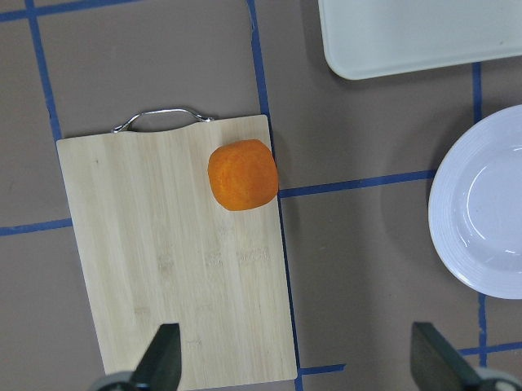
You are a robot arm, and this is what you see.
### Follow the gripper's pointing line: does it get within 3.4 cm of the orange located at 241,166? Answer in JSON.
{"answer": false}

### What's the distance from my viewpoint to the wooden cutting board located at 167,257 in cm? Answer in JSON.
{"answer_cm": 44.9}

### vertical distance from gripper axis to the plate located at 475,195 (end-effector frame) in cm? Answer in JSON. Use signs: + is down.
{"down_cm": -2.7}

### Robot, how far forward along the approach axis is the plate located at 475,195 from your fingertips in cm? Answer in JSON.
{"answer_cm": 28.3}

